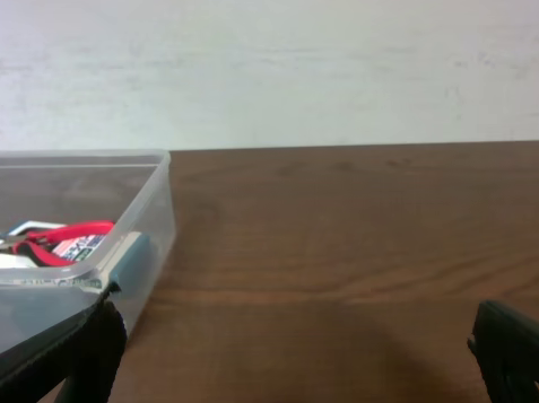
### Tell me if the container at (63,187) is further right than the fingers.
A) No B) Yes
A)

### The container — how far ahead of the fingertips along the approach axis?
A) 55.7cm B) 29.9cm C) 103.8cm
B)

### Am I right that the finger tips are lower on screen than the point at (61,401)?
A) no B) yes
A)

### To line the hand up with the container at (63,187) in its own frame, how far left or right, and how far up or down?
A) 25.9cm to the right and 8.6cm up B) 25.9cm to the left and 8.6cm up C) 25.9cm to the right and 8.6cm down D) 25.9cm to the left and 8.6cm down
D)

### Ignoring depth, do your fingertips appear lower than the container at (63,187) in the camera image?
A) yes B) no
A)

